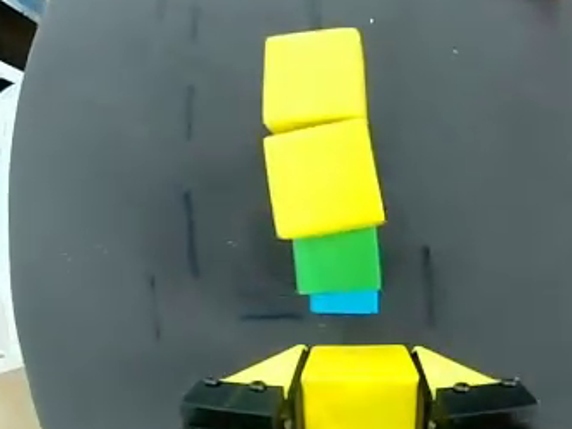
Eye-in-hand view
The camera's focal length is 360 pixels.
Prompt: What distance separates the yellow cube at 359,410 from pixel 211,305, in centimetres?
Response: The actual distance between the yellow cube at 359,410 and pixel 211,305 is close to 13.6 cm.

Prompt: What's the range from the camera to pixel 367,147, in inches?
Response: The z-distance from the camera to pixel 367,147 is 3.9 in.

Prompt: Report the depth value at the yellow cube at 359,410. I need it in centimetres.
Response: From the viewpoint of this photo, the yellow cube at 359,410 is 8.4 cm away.

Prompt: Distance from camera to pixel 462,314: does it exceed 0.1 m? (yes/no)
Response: Yes

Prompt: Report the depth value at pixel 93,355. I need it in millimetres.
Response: The depth of pixel 93,355 is 229 mm.

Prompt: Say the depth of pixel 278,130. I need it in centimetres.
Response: The estimated depth of pixel 278,130 from the camera is 10.7 cm.

